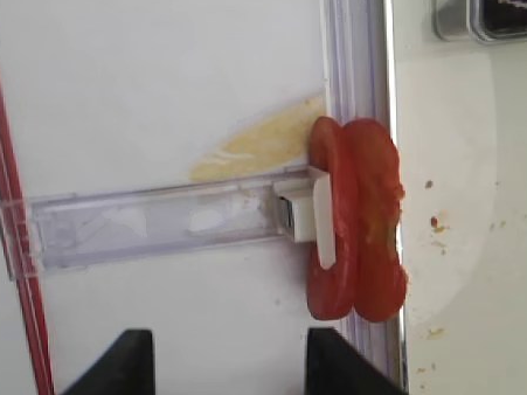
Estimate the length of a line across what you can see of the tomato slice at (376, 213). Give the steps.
Actual size: about 8.7 cm
Edge pixels: (370, 120), (384, 319)
Apparent size = sqrt((384 - 370)^2 + (319 - 120)^2) = 199 px
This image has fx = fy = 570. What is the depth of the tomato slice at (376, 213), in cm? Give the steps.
Distance = focal length * actual size / apparent size = 570 * 8.7 / 199 = 24.9 cm
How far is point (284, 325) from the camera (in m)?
0.31
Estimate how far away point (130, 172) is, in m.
0.28
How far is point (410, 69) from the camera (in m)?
0.28
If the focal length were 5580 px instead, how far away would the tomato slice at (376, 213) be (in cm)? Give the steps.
Distance = focal length * actual size / apparent size = 5580 * 8.7 / 199 = 243.9 cm
